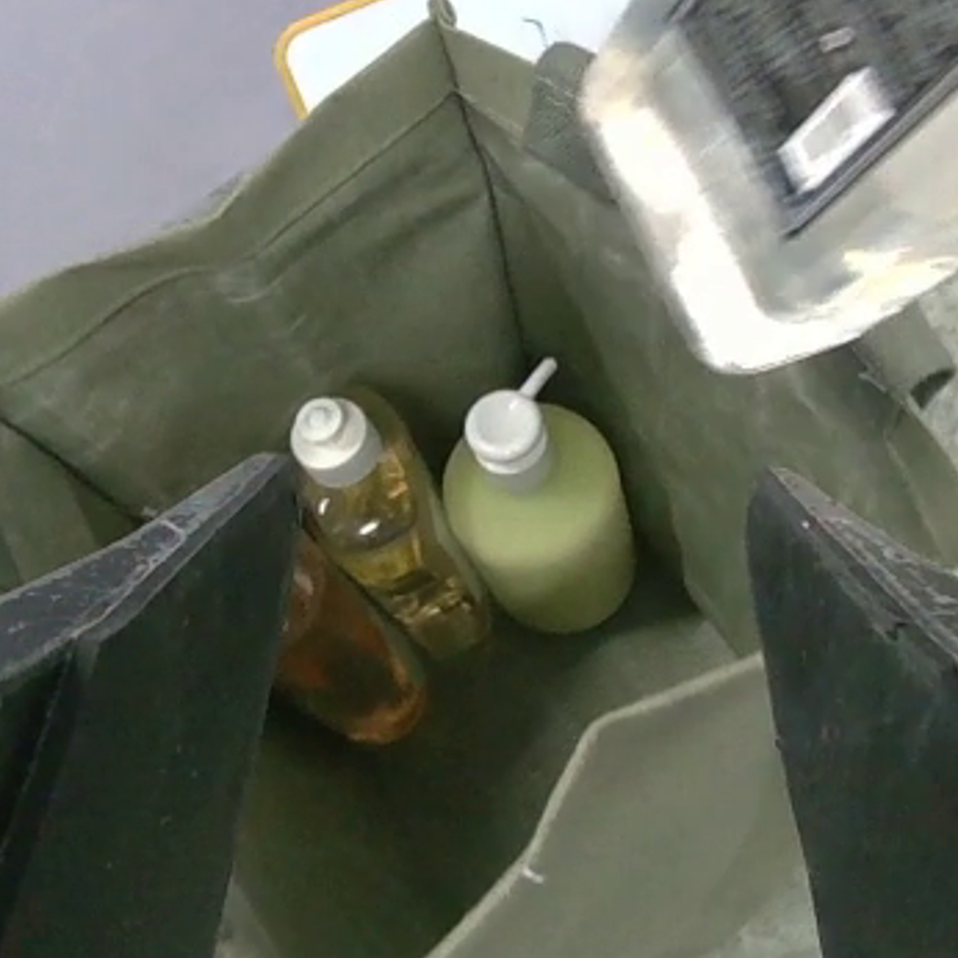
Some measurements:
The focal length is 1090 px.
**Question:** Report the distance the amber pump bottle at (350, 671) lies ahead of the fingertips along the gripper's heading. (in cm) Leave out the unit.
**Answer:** 10.1

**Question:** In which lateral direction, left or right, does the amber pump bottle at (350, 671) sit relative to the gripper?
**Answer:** left

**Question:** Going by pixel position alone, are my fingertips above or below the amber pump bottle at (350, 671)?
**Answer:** Above.

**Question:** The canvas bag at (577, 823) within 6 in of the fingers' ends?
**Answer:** Yes.

